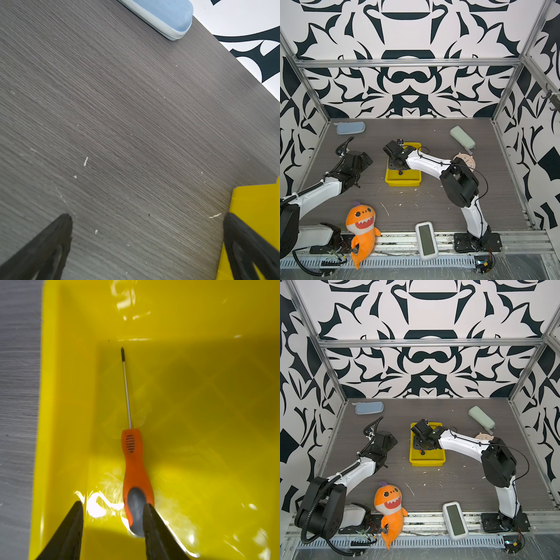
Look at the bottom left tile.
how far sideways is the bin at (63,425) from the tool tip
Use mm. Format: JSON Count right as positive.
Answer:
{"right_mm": -33}
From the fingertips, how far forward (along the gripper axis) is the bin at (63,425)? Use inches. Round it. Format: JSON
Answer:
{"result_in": 1}
